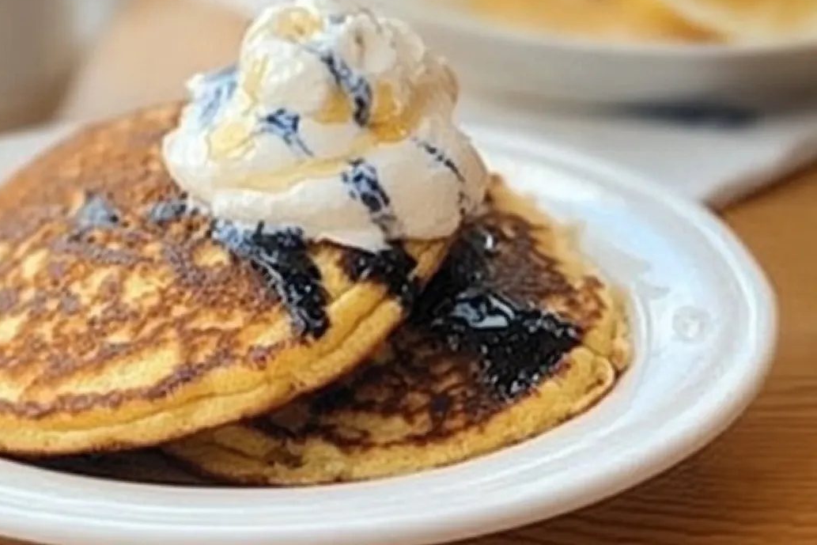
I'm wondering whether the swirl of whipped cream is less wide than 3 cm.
no

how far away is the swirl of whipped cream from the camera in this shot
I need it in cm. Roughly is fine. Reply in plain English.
About 71 cm.

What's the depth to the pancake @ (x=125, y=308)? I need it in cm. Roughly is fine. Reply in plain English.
Its depth is about 71 cm.

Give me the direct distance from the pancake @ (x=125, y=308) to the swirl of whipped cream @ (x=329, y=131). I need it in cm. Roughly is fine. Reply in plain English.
Approximately 6 cm.

